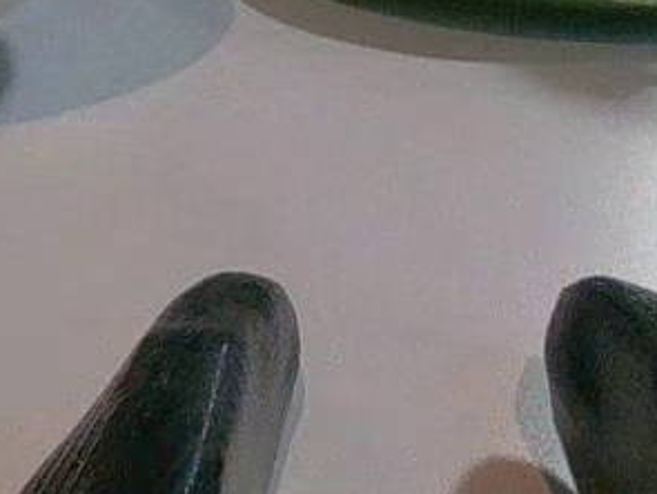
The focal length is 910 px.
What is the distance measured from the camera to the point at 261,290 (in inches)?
3.97

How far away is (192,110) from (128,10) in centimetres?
6.4

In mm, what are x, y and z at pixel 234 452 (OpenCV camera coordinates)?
(-7, 16, 73)

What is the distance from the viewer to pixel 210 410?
0.072 m

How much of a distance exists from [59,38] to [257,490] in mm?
164

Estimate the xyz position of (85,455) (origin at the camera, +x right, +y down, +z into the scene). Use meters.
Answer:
(-0.019, 0.016, 0.070)

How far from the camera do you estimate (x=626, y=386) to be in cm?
8.3

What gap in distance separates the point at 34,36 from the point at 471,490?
16.8 centimetres

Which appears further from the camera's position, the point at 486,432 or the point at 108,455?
the point at 486,432

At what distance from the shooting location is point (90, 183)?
0.539ft

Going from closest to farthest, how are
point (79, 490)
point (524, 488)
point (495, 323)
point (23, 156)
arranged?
point (79, 490) → point (524, 488) → point (495, 323) → point (23, 156)

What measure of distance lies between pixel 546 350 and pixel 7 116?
0.126 m

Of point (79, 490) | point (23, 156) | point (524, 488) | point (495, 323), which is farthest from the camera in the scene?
point (23, 156)

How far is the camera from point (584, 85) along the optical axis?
21.7 centimetres

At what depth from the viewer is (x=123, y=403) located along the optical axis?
75mm

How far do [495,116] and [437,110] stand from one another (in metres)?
0.013

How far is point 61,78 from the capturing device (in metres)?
0.203

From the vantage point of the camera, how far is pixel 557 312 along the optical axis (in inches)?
4.16

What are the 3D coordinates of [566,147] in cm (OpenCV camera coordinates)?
(5.0, -2.1, 18.8)

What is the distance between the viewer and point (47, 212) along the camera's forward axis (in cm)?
15.5

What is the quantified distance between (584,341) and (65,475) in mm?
54
